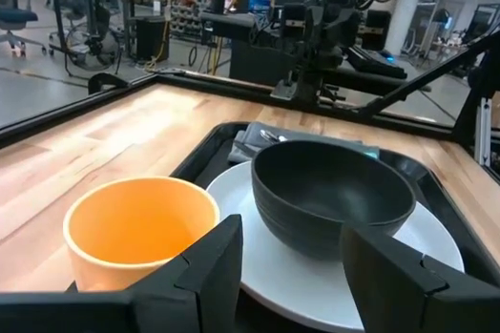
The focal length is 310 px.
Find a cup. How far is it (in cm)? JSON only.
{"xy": [141, 218], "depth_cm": 22.0}
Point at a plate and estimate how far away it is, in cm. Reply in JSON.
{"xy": [298, 285], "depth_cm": 24.1}
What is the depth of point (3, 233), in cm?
27.1
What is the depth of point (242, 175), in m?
0.354
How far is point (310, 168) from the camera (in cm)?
34.2
